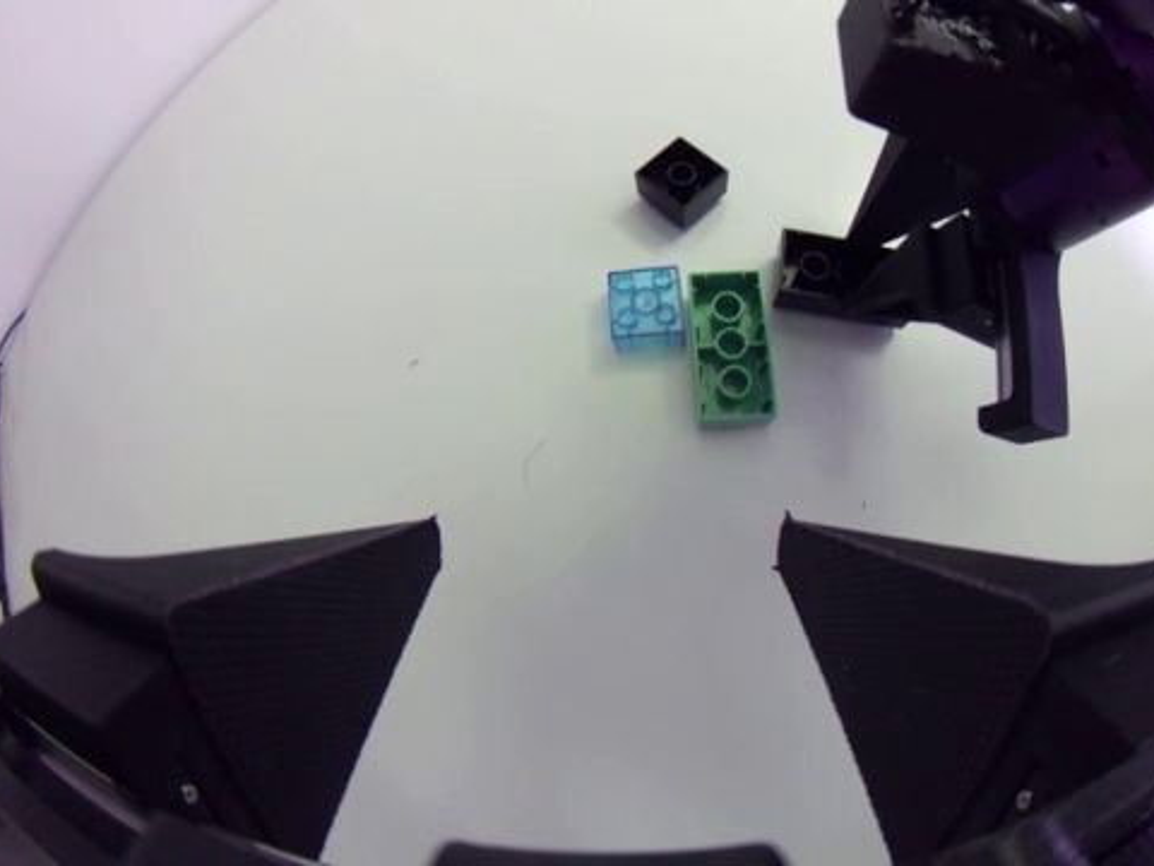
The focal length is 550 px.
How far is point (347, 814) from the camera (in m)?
0.21
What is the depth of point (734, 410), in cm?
21.5
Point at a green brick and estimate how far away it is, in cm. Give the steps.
Location: (729, 325)
Opposite edges: (724, 272), (737, 421)
Size in pixels = sqrt((737 - 724)^2 + (421 - 272)^2) = 150 px
True size ≈ 6.3 cm
Distance = focal length * true size / size in pixels = 550 * 6.3 / 150 = 23.1 cm
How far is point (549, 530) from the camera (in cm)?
23.2
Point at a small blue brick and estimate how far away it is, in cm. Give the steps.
Location: (643, 289)
Opposite edges: (644, 270), (648, 347)
Size in pixels = sqrt((648 - 644)^2 + (347 - 270)^2) = 77 px
True size ≈ 3.4 cm
Distance = focal length * true size / size in pixels = 550 * 3.4 / 77 = 24.3 cm
